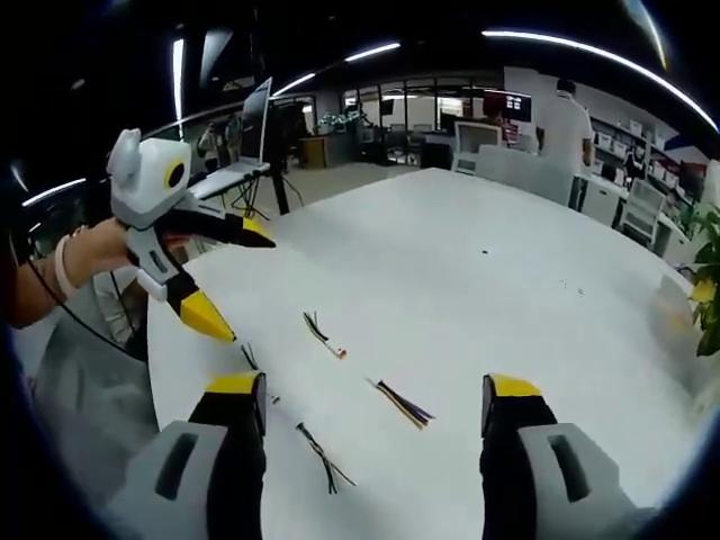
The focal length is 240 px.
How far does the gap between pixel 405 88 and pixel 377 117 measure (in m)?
0.90

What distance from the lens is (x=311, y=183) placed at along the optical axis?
11.430ft

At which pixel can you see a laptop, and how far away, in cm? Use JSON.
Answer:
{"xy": [253, 141], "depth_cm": 52.9}

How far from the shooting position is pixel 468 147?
1.90 meters

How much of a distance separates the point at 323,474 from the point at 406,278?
11.40 inches

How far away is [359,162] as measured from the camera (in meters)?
4.57

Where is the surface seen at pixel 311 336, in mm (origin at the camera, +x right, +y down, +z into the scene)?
(-70, 79, 282)

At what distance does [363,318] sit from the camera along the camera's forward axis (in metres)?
0.30

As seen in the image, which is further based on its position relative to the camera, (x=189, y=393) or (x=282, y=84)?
(x=282, y=84)

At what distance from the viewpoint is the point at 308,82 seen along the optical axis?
3932 mm

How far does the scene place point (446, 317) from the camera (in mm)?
292

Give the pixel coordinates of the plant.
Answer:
[703,281]

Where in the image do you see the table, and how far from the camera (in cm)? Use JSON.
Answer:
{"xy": [473, 270], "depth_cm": 36.9}

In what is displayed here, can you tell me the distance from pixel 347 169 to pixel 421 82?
234.8 centimetres

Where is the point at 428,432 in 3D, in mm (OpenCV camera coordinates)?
(55, 146, 178)

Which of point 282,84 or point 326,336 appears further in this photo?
point 282,84

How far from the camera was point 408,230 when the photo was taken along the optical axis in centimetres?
49.3

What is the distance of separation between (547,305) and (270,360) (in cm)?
39.5

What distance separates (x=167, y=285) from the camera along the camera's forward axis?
0.13 m

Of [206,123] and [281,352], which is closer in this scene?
[281,352]
